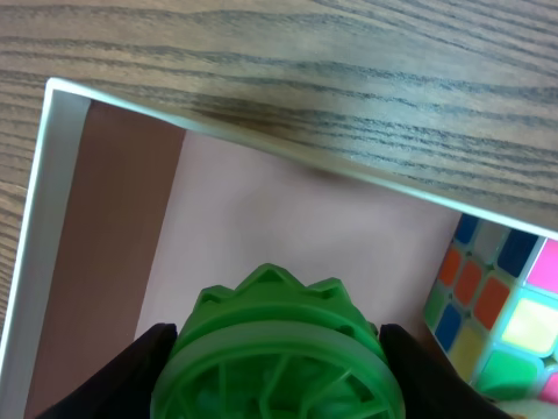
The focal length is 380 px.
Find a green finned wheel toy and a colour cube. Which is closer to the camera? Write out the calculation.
Green finned wheel toy: at (278, 359), depth ≈ 7.1 cm
Colour cube: at (536, 313), depth ≈ 11.2 cm
Depths: 7.1 < 11.2
Closer: green finned wheel toy
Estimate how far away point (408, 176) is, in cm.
16.6
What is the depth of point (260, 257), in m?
0.178
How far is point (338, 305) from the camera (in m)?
0.082
